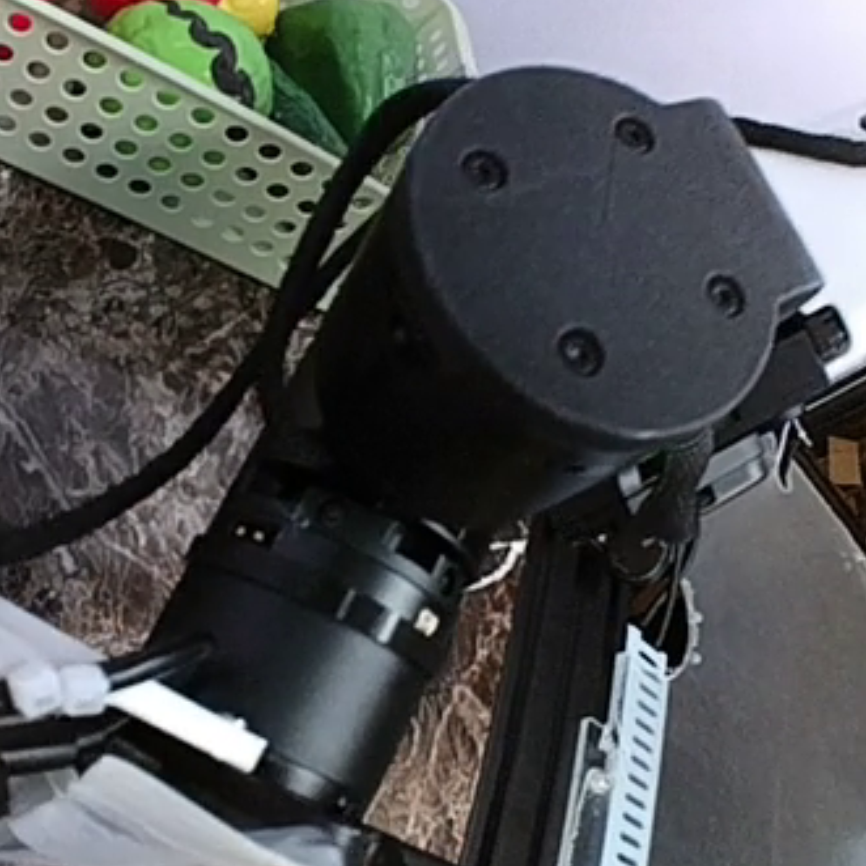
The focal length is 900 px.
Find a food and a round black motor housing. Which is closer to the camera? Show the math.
Food: pixel (181, 32), depth ≈ 31.3 cm
Round black motor housing: pixel (576, 276), depth ≈ 11.1 cm
Depths: 11.1 < 31.3
Closer: round black motor housing
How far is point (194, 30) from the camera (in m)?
0.32
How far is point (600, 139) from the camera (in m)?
0.12
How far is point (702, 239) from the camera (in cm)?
11.8
